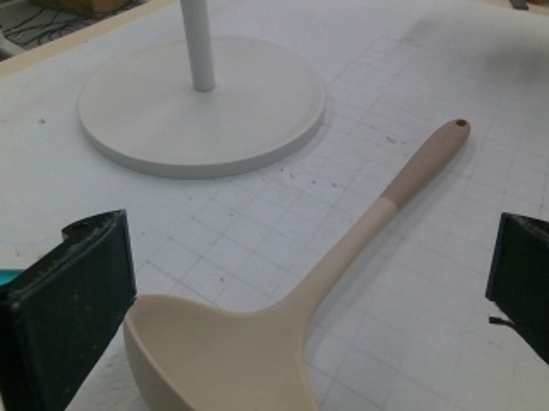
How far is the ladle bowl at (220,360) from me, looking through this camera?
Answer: About 17.3 centimetres
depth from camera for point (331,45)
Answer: About 41.4 centimetres
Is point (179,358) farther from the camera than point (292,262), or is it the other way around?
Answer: Point (292,262)
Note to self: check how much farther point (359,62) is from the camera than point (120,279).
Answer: About 30.1 centimetres
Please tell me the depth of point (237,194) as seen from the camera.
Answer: About 25.1 centimetres
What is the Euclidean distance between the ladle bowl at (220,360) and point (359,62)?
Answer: About 33.0 centimetres
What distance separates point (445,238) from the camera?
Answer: About 23.1 centimetres
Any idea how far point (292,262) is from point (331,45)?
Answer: About 29.5 centimetres
